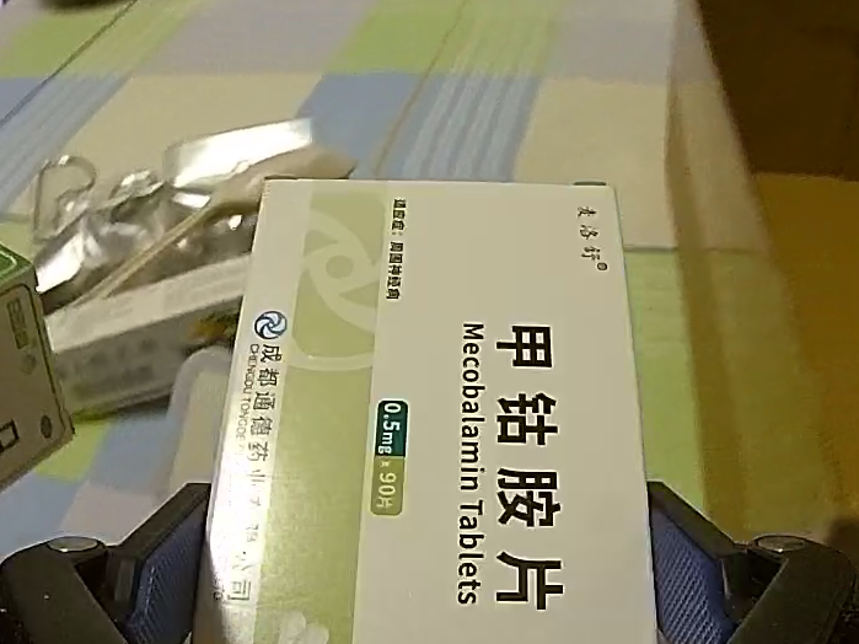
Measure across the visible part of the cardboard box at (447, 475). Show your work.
True span ≈ 6.1 cm
Endpoints: (217, 468), (642, 482)
Apparent span = √((642 − 217)² + (482 − 468)²) = 425 px
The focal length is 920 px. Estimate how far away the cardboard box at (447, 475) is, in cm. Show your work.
Distance from the camera = focal length × true span / apparent span = 920 × 6.1 / 425 = 13.2 cm
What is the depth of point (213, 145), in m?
0.434
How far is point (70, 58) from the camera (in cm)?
66.4
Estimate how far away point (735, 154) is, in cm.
25.9
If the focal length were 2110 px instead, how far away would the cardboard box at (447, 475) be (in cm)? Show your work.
Distance from the camera = focal length × true span / apparent span = 2110 × 6.1 / 425 = 30.3 cm
